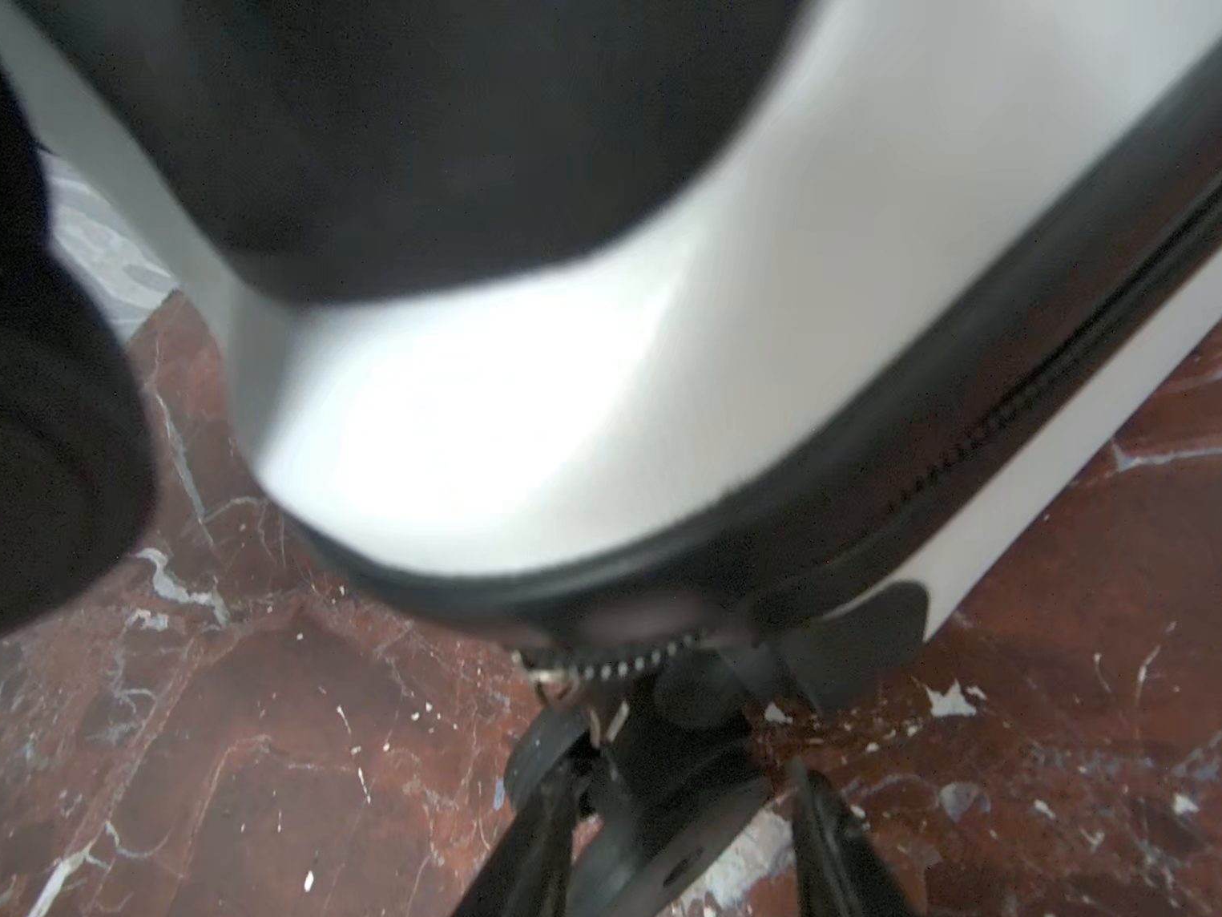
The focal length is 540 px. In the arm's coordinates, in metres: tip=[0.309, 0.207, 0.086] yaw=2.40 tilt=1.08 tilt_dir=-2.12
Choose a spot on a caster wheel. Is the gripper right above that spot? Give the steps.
Caster wheel: pixel (655, 850)
Spot straight below the gripper: (727, 812)
Gap right in the image ≈ -0.012 m
Gap up in the image ≈ -0.007 m
Image right, in the arm's axes = (cos(yaw), sin(yaw)) = (cos(2.40), sin(2.40)) = (-0.737, 0.675)
Image up, in the arm's axes = (-sin(yaw), cos(yaw)) = (-0.675, -0.737)
Move = gap right * image right + gap up * image up = -0.012 * (-0.737, 0.675) + (-0.007) * (-0.675, -0.737) = (0.014, -0.003) m
New position = tip + move = (0.309, 0.207) + (0.014, -0.003) = (0.323, 0.204) m
Distance to move = sqrt(0.014^2 + (-0.003)^2) = 0.014 m
Lined up (within 0.02 m)? 0.014 < 0.02, so yes
